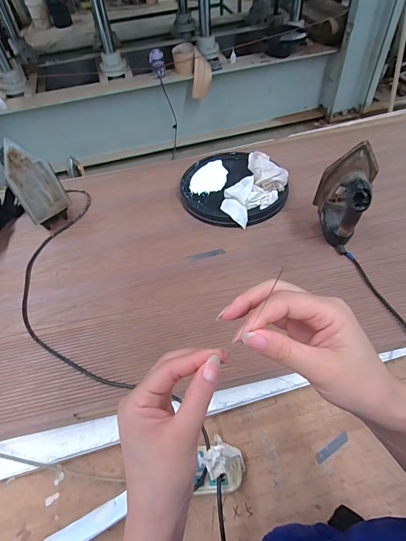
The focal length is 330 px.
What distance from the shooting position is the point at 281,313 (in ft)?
0.74

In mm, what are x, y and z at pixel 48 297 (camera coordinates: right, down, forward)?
(-378, 66, 800)

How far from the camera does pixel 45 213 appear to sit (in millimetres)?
903

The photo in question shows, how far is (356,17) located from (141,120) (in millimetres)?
1601

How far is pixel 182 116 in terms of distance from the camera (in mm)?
2466

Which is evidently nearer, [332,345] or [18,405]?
[332,345]

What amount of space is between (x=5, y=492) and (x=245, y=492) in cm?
45.7

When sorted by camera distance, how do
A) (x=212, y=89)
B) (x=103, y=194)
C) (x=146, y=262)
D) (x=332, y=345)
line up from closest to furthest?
(x=332, y=345) → (x=146, y=262) → (x=103, y=194) → (x=212, y=89)

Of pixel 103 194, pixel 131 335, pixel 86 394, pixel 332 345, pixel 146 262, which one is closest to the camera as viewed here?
pixel 332 345

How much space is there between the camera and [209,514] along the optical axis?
0.58m

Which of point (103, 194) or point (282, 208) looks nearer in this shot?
point (282, 208)

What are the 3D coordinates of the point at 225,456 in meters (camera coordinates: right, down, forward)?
(0.039, 0.327, 0.571)

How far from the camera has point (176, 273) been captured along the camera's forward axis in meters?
0.83

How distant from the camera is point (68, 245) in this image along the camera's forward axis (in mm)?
906

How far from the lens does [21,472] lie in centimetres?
62.6

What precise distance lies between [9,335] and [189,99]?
2.15 meters

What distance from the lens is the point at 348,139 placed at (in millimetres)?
1101

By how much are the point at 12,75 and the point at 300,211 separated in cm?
223.5

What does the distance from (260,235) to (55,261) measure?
55.7 cm

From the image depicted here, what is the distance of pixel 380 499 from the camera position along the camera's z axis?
0.57m

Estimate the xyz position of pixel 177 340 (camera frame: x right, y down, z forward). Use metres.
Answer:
(-0.054, 0.152, 0.703)

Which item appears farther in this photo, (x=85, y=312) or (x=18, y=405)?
(x=85, y=312)

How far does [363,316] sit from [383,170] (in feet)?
1.78
